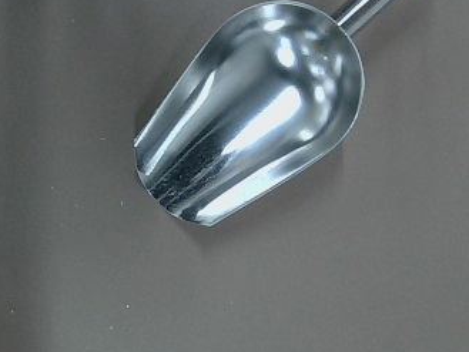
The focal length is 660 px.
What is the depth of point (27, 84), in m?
0.409
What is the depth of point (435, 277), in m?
0.418
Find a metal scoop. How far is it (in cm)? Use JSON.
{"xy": [264, 101], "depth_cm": 38.9}
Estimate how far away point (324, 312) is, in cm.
41.2
